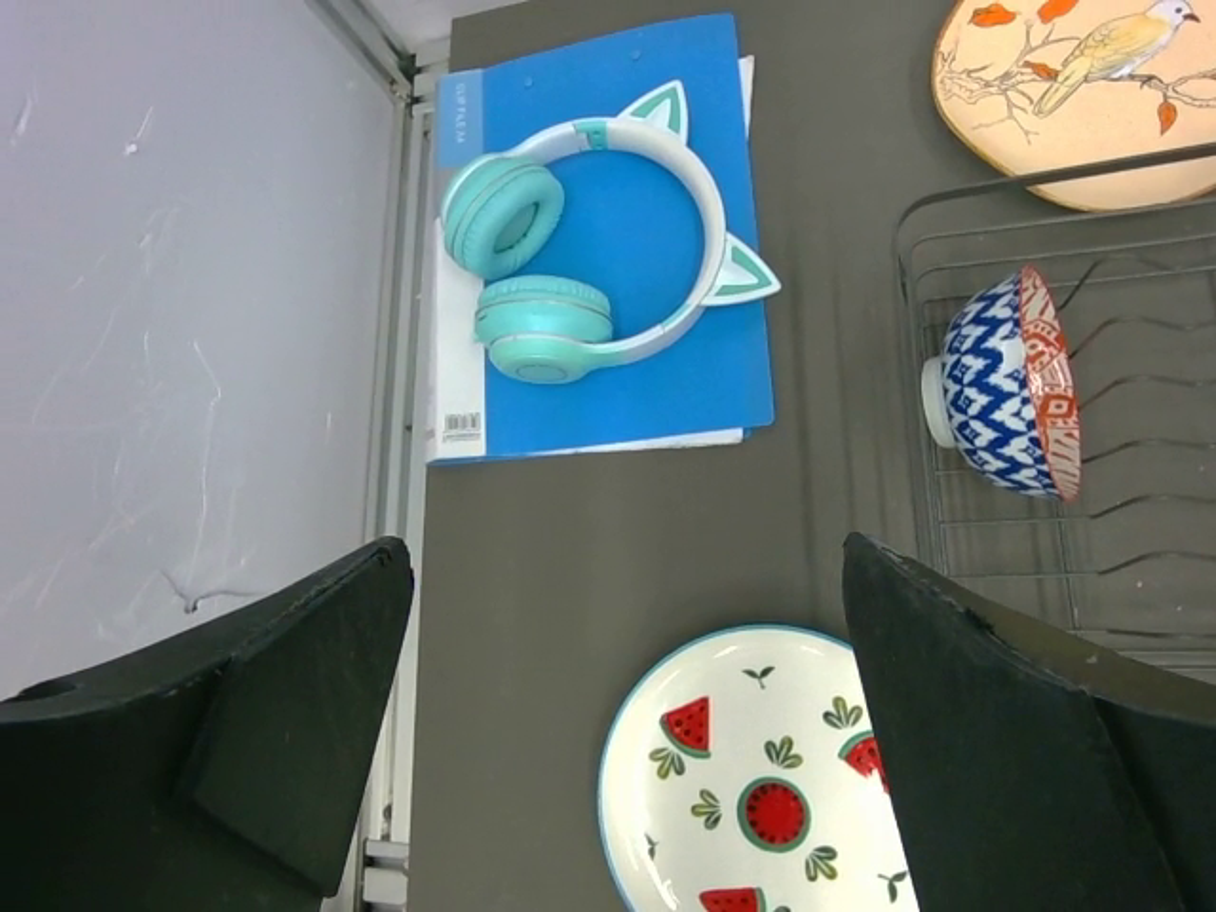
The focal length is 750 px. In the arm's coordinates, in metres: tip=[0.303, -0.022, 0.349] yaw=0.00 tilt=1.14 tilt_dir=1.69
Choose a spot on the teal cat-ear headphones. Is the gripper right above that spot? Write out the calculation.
Teal cat-ear headphones: at (542, 327)
Spot straight below the gripper: (770, 617)
Gap right in the image ≈ -0.122 m
Gap up in the image ≈ 0.172 m
Image right, in the arm's axes = (cos(yaw), sin(yaw)) = (cos(0.00), sin(0.00)) = (1.000, 0.000)
Image up, in the arm's axes = (-sin(yaw), cos(yaw)) = (0.000, 1.000)
Move = gap right · image right + gap up · image up = -0.122 · (1.000, 0.000) + 0.172 · (0.000, 1.000) = (-0.122, 0.172) m
New position = tip + move = (0.303, -0.022) + (-0.122, 0.172) = (0.181, 0.150) m
Length of the move = √((-0.122)² + 0.172²) = 0.211 m
Lined up (within 0.02 m)? 0.211 ≥ 0.02, so no
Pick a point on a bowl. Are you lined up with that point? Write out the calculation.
Bowl: at (998, 394)
Spot straight below the gripper: (770, 617)
Gap right in the image ≈ 0.116 m
Gap up in the image ≈ 0.090 m
Image right, in the arm's axes = (cos(yaw), sin(yaw)) = (cos(0.00), sin(0.00)) = (1.000, 0.000)
Image up, in the arm's axes = (-sin(yaw), cos(yaw)) = (0.000, 1.000)
Move = gap right · image right + gap up · image up = 0.116 · (1.000, 0.000) + 0.090 · (0.000, 1.000) = (0.116, 0.090) m
New position = tip + move = (0.303, -0.022) + (0.116, 0.090) = (0.419, 0.068) m
Length of the move = √(0.116² + 0.090²) = 0.147 m
Lined up (within 0.02 m)? 0.147 ≥ 0.02, so no
